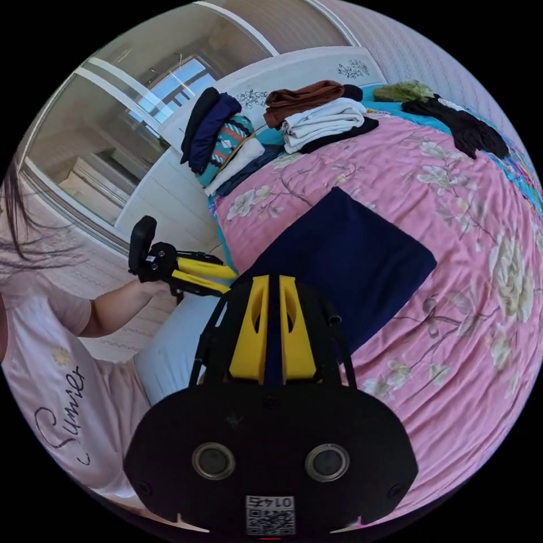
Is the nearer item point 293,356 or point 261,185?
point 293,356

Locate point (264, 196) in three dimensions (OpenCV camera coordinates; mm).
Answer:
(-26, -263, 478)

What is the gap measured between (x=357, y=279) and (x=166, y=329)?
0.513 m

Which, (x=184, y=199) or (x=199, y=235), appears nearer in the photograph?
(x=184, y=199)

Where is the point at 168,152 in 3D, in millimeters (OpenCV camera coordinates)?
(-817, -980, 850)

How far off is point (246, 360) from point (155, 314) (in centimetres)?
181.3

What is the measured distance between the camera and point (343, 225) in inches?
10.73

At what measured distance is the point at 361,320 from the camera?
8.28 inches

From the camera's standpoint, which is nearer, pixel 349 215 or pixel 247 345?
pixel 247 345

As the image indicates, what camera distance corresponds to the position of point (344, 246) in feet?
0.853

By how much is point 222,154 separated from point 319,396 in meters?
0.783

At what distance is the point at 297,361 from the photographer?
0.063 metres

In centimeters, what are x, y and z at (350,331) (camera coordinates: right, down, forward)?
(11.8, 8.1, 21.3)

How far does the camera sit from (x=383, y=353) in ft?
0.608

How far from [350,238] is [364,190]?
0.158 meters

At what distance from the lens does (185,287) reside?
0.223 m

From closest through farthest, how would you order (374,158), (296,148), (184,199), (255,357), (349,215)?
(255,357)
(349,215)
(374,158)
(296,148)
(184,199)

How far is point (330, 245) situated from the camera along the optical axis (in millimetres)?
276

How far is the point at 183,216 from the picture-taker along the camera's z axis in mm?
1310

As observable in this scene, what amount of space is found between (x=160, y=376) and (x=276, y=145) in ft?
3.381

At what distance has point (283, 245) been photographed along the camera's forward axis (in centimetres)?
33.4

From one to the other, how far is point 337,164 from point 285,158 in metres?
0.271

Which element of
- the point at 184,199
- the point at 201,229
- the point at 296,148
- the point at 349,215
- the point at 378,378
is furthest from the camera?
the point at 201,229
